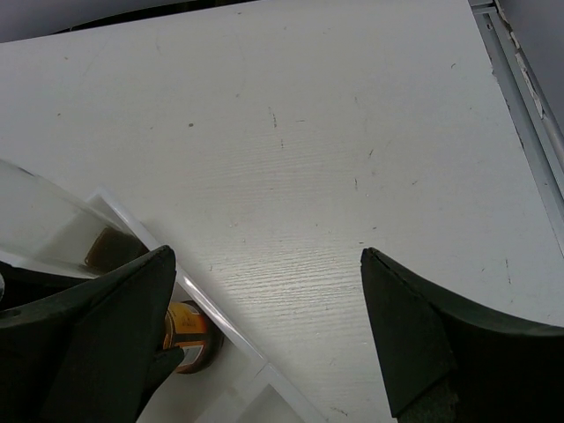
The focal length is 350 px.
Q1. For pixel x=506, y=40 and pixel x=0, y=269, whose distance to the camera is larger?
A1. Pixel x=506, y=40.

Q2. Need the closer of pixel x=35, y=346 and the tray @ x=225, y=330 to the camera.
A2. Pixel x=35, y=346.

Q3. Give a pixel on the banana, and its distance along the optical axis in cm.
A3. Banana not found.

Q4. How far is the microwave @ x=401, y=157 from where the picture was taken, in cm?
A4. Not in this picture.

